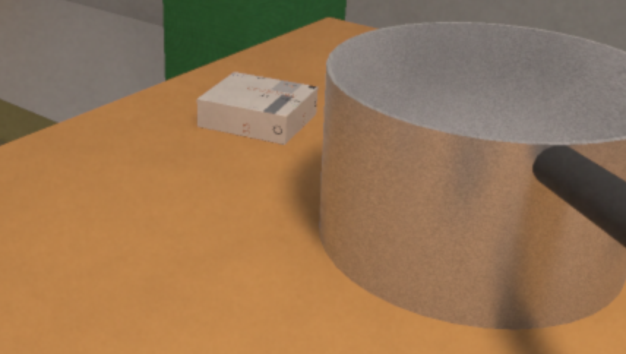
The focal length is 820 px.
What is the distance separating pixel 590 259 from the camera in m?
0.461

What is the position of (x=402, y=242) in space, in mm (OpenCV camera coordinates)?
(49, 36, 463)

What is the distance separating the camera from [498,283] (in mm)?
456

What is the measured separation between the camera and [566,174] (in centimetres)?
38.7

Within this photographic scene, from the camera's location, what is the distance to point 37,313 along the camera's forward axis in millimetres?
452

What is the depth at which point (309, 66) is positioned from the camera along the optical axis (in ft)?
2.744

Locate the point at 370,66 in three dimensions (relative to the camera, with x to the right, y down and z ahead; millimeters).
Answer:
(39, -75, 574)

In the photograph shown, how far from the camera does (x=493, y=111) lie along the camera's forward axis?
2.018ft

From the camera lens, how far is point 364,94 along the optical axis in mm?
581

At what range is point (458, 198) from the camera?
436 millimetres

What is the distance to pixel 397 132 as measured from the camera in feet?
1.437
